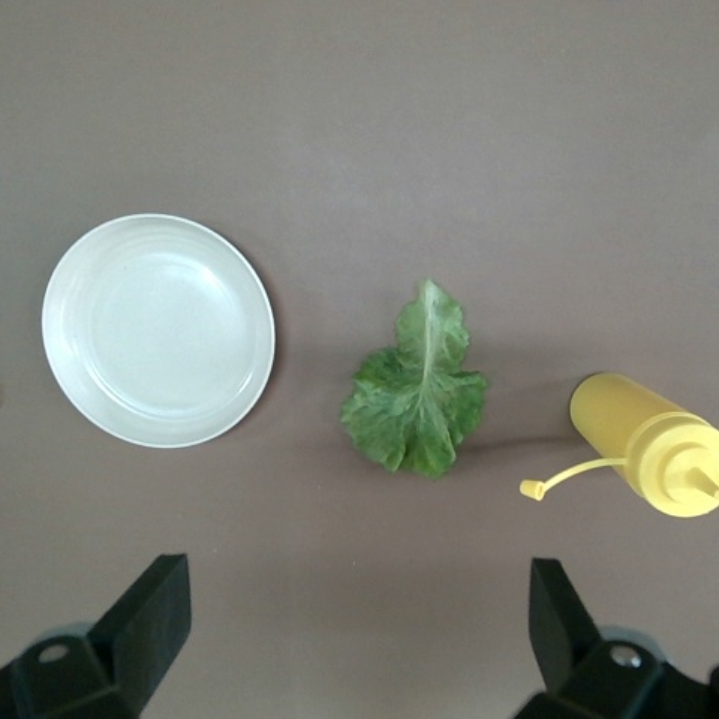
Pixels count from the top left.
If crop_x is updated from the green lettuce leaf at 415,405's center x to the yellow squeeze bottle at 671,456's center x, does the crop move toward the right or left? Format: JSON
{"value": "right"}
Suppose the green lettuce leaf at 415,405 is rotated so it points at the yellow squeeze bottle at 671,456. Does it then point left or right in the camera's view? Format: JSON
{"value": "right"}
